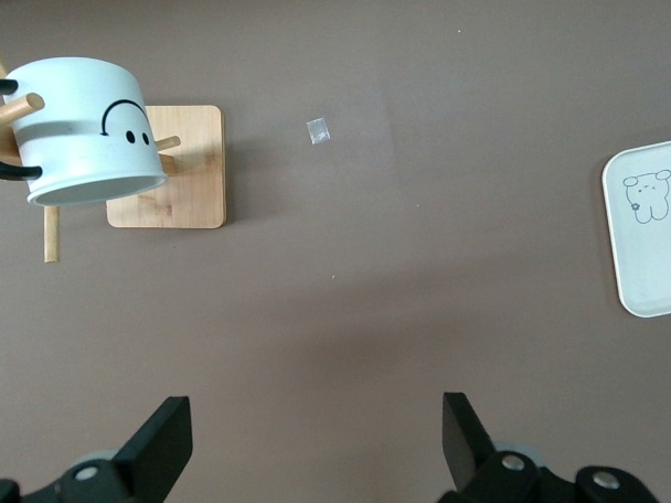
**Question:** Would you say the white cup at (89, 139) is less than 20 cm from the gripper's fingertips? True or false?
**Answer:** false

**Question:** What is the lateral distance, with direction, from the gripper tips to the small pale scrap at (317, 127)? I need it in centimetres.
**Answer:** left 2.9 cm

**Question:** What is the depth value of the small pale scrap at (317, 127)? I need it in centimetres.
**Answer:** about 55.9 cm

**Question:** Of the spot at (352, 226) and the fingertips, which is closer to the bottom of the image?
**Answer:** the fingertips

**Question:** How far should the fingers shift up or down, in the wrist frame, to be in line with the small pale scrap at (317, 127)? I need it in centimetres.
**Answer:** up 17.8 cm

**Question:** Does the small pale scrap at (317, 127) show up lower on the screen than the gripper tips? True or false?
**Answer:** false

